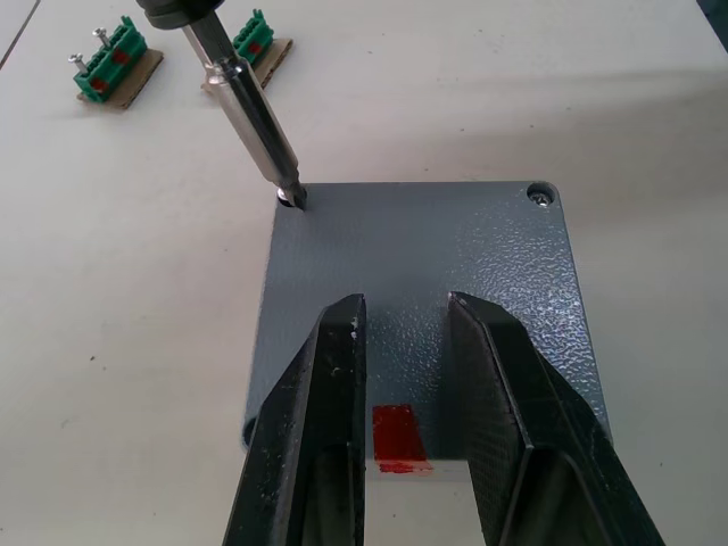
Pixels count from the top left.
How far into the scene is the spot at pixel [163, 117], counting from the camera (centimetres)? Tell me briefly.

Somewhere near 24.2 cm.

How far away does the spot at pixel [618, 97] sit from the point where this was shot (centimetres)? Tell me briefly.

22.5 cm, roughly.

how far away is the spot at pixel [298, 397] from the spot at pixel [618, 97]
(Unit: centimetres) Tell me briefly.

Roughly 23.6 cm in a straight line.

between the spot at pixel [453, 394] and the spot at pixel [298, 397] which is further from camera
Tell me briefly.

the spot at pixel [453, 394]

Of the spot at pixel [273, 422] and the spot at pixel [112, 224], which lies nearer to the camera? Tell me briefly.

the spot at pixel [273, 422]

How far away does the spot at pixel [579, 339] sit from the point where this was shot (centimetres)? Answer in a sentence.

The camera is 10.2 cm from the spot at pixel [579, 339].

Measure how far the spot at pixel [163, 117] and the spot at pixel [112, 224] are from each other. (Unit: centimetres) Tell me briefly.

Straight line: 7.3 cm.

